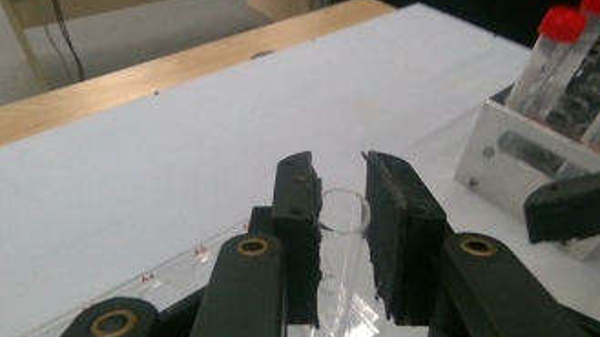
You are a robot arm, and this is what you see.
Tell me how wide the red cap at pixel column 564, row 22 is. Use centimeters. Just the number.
2.1
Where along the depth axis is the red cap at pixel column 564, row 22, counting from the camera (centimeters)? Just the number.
21.4
